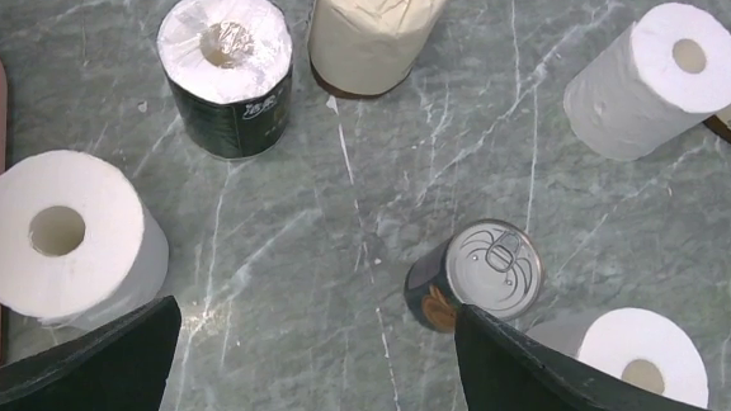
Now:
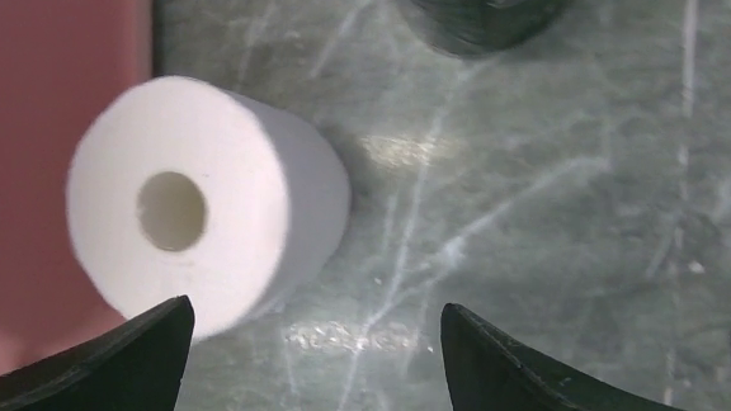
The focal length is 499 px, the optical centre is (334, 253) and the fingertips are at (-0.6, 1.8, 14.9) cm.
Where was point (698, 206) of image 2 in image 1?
[370, 228]
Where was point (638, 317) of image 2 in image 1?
[357, 294]
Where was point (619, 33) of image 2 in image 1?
[311, 147]
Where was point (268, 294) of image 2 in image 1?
[129, 280]
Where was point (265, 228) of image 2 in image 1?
[130, 233]
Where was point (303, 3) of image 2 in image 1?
[125, 134]
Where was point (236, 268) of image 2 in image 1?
[109, 259]
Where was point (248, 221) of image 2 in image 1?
[117, 229]
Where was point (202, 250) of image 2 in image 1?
[82, 251]
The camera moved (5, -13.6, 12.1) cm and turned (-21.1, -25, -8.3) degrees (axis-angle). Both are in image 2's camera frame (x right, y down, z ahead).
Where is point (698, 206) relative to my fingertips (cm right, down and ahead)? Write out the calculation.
Same point in image 1: (370, 228)
Lens distortion: small
Corrected for the turn = (370, 228) rotated by (21.1, 25, 8.3) degrees = (651, 35)
Parallax in y = 35 - 206 = -171 px
Pixels from centre = 35 - 253 = -218 px
Depth = (focal length * move down - pixels from centre * move ahead) / parallax = (499 * (-13.6) - (-218) * 12.1) / (-171) = (-6786.4 - (-2637.8)) / (-171) = -4148.6 / (-171) = 24.3 cm
Right of the camera ~ 18.0 cm
Down from the camera ~ -2.3 cm
From the fingertips = (right, down, depth) - fingertips = (18.0, -2.3, 24.3) - (-0.6, 1.8, 14.9) = (18.6, -4.1, 9.4) cm
If I closed now, would that point be between the fingertips? no
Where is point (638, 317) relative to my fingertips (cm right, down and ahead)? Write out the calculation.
Same point in image 1: (357, 294)
Lens distortion: small
Corrected for the turn = (357, 294) rotated by (21.1, 25, 8.3) degrees = (611, 118)
Parallax in y = 118 - 317 = -199 px
Pixels from centre = 118 - 253 = -135 px
Depth = (focal length * move down - pixels from centre * move ahead) / parallax = (499 * (-13.6) - (-135) * 12.1) / (-199) = (-6786.4 - (-1633.5)) / (-199) = -5152.9 / (-199) = 25.9 cm
Right of the camera ~ 16.0 cm
Down from the camera ~ 3.4 cm
From the fingertips = (right, down, depth) - fingertips = (16.0, 3.4, 25.9) - (-0.6, 1.8, 14.9) = (16.6, 1.6, 11.0) cm
If I closed now, would that point be between the fingertips? no
